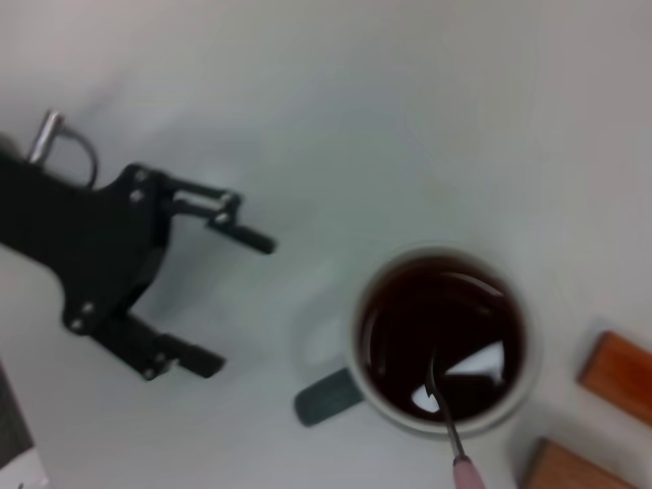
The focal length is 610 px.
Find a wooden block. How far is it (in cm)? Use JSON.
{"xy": [616, 374], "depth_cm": 30.9}
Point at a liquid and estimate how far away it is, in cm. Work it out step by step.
Pixel: (440, 305)
Opposite edges: (360, 339), (522, 339)
Apparent span = 522 − 360 = 162 px
Actual span ≈ 6.9 cm
Depth = focal length × actual span / apparent span = 610 × 6.9 / 162 = 26.0 cm
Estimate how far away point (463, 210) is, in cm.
35.5
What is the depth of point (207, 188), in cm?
31.3
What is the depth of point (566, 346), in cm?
32.9
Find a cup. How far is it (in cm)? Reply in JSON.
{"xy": [338, 392], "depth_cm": 32.7}
